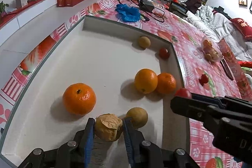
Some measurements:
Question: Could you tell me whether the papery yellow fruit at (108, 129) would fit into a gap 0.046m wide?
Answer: Yes

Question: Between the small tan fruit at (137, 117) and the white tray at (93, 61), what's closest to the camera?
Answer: The small tan fruit

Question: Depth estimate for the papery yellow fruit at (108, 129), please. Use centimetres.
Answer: 10.1cm

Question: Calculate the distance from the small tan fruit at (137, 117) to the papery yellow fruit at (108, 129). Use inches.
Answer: 1.6in

